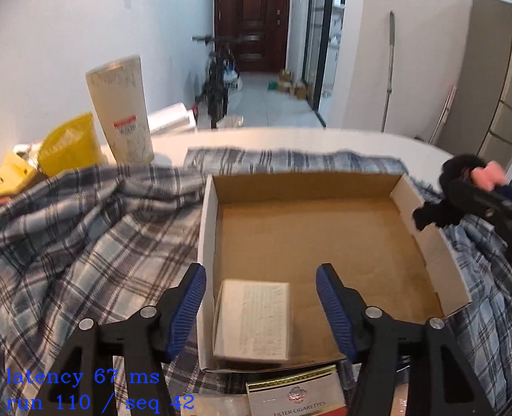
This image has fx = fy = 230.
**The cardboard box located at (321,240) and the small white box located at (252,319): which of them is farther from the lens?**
cardboard box

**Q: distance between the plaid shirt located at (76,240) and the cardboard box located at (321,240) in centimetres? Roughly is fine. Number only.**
26

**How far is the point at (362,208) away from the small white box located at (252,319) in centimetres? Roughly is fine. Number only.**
20

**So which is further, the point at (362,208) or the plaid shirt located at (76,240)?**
point at (362,208)

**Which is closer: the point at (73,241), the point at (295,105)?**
point at (73,241)

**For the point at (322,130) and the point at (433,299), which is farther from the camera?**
point at (322,130)

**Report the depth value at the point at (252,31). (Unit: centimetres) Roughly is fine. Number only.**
292

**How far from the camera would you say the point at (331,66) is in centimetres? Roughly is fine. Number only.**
213

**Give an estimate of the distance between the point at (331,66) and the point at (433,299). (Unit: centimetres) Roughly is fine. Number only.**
268

